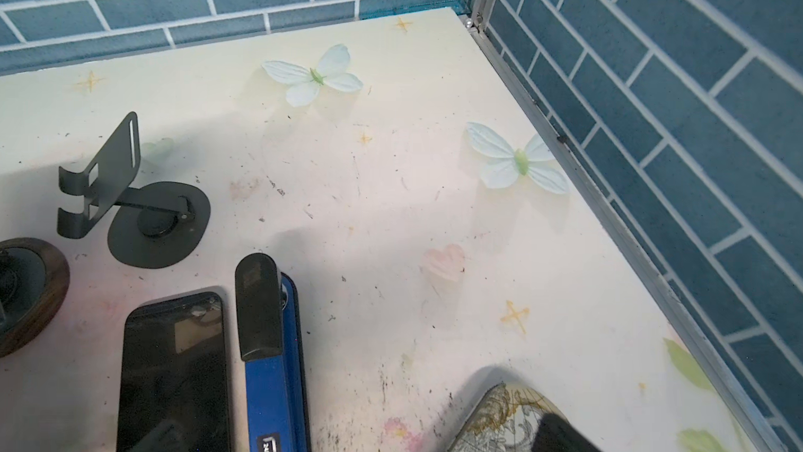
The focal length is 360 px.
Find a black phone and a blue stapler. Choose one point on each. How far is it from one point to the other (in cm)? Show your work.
Black phone: at (173, 386), depth ≈ 24.8 cm
Blue stapler: at (265, 289), depth ≈ 23.2 cm
Difference across the image ≈ 9.4 cm
Depth difference = 24.8 - 23.2 = 1.6 cm
Distance = √(difference across the image² + depth difference²) = √(9.4² + 1.6²) = 9.5 cm
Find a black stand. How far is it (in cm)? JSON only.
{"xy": [156, 232], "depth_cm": 30.9}
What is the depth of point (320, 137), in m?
0.375
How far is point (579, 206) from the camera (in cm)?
34.3
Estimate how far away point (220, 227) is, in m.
0.320
